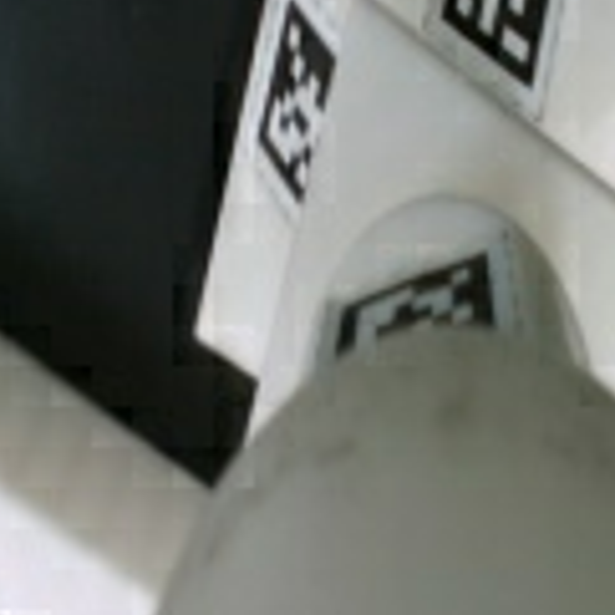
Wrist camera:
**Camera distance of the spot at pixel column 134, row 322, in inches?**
About 8.1 inches.

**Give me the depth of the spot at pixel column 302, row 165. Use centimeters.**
About 17.2 centimeters.

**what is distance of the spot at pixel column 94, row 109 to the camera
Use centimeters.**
About 19.4 centimeters.

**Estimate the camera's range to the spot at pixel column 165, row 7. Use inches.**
About 7.3 inches.

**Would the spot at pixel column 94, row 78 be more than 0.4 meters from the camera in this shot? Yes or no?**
No.

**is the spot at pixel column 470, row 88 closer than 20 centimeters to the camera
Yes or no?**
Yes.

